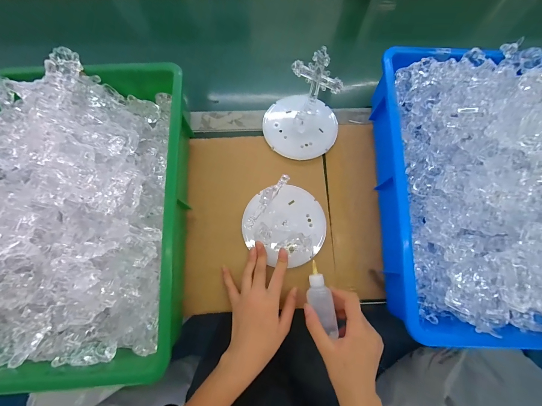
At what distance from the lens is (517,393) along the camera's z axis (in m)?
0.616

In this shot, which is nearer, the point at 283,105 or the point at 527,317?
the point at 527,317

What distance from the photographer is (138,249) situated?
33.0 cm

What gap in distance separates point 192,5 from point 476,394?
1.611 metres

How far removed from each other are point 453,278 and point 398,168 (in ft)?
0.506

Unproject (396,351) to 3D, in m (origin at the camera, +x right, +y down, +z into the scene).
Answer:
(0.468, 0.554, 0.912)

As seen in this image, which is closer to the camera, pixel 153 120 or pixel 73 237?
pixel 73 237

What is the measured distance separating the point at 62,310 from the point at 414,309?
423 millimetres

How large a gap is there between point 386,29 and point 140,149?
0.920 meters

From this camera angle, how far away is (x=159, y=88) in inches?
15.91

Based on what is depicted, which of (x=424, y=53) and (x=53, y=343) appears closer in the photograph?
(x=53, y=343)

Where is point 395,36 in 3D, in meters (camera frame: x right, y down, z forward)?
(0.441, -0.589, 0.864)

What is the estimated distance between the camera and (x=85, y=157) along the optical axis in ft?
1.005

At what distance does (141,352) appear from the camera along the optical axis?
306mm

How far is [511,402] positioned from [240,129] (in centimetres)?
96.9

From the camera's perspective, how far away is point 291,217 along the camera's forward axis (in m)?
0.390

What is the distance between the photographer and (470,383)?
716 millimetres

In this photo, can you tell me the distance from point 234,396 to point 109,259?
0.232 meters

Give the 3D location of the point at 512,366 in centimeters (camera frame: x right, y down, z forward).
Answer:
(61.4, 41.6, 61.5)

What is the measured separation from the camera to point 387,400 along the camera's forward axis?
2.808ft

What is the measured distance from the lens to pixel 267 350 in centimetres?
31.1
